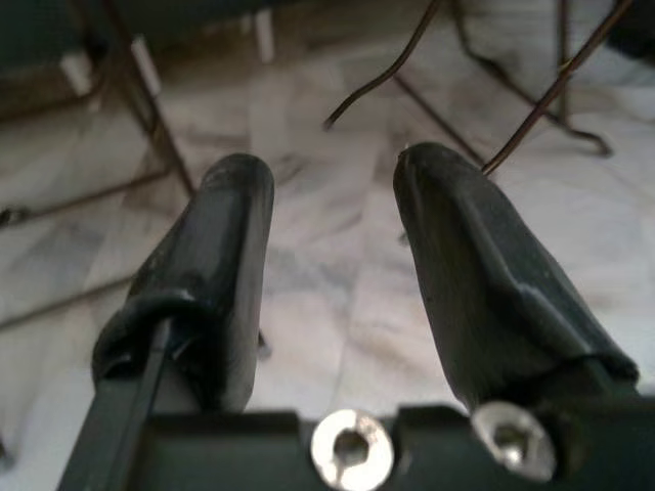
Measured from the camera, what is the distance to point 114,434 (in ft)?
0.207

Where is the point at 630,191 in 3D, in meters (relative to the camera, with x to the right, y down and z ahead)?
(0.672, -0.109, 0.889)

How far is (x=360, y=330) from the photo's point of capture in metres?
0.766

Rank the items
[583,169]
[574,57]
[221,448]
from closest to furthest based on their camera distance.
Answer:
[221,448] → [574,57] → [583,169]

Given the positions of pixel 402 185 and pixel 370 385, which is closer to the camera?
pixel 402 185

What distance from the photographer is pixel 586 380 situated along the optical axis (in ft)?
0.223

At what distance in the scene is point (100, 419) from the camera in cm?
6.6

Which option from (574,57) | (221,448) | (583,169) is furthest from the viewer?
(583,169)

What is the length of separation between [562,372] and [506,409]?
1.3cm

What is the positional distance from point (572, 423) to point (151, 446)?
6.7cm

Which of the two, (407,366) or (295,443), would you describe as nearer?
(295,443)

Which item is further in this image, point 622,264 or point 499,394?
point 622,264

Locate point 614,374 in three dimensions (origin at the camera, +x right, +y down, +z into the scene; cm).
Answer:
(4.9, 2.3, 6.9)

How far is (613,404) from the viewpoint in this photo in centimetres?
6.6

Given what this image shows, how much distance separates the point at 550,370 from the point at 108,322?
0.264 ft

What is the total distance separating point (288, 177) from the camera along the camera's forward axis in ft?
3.179

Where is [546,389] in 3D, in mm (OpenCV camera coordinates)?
(40, 27, 74)

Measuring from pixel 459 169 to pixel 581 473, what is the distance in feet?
0.185

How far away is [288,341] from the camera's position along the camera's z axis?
76.2 centimetres

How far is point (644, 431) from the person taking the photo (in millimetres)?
63

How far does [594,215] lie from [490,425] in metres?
0.964

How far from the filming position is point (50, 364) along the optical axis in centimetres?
79.9

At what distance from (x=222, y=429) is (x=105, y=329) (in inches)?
1.17
